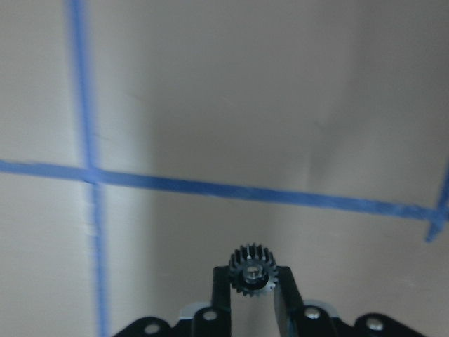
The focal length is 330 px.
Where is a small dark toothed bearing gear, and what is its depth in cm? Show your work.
Position in the image: (253, 273)
Endpoints: (250, 245), (255, 294)
Apparent size = √((255 - 250)² + (294 - 245)²) = 49 px
Real size ≈ 2.3 cm
Depth = focal length × real size / apparent size = 330 × 2.3 / 49 = 15.5 cm
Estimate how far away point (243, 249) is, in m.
0.15
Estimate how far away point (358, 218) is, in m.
0.26
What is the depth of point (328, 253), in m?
0.27
